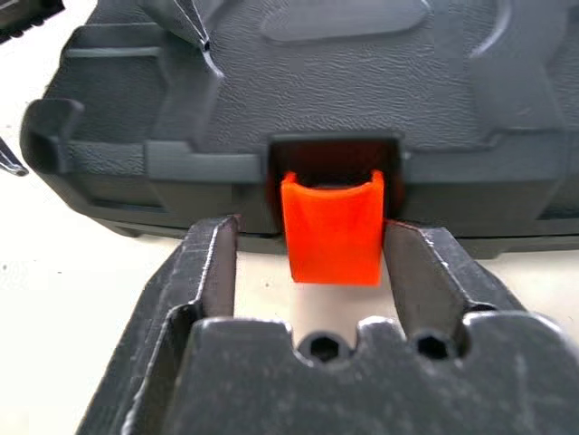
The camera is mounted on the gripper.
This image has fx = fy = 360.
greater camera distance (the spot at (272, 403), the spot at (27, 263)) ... The spot at (27, 263).
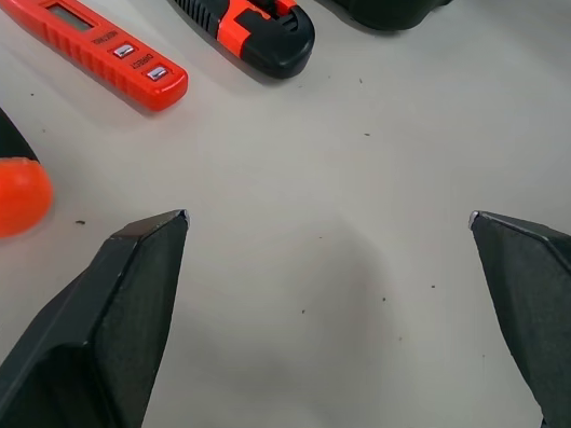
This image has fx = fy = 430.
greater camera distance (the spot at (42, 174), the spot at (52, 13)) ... The spot at (52, 13).
